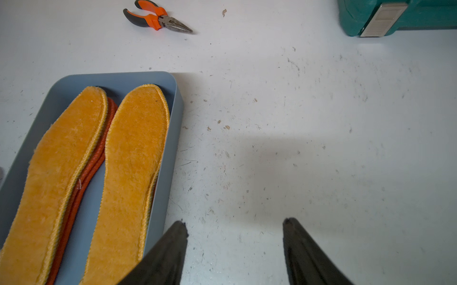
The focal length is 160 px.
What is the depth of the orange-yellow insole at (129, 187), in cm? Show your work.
Physical span ≈ 5.8 cm
Opposite edges: (104, 182), (153, 192)
Apparent span = √((153 − 104)² + (192 − 182)²) = 50 px
Distance = focal length × physical span ÷ apparent span = 160 × 5.8 ÷ 50 = 18.6 cm
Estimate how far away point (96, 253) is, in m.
0.157
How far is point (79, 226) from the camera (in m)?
0.193
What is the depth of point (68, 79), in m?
0.226
